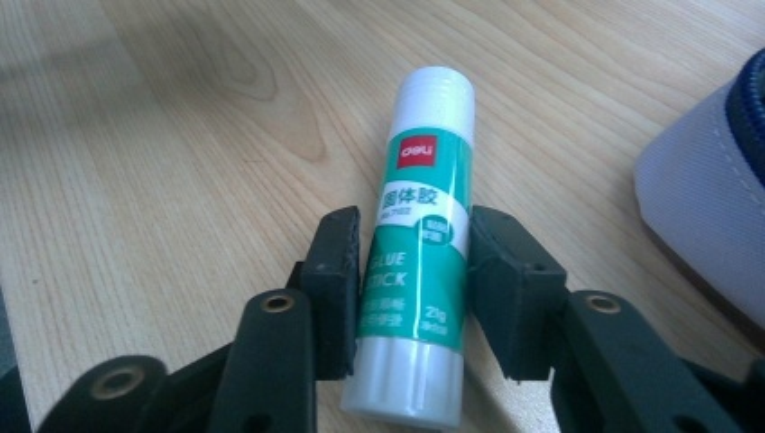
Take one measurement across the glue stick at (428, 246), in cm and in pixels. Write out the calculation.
Real size ~ 2.0 cm
Edges: (373, 236), (465, 253)
Size in the image = sqrt((465 - 373)**2 + (253 - 236)**2) = 94 px
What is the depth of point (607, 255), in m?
0.113
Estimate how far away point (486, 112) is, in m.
0.143
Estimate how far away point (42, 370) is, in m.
0.099
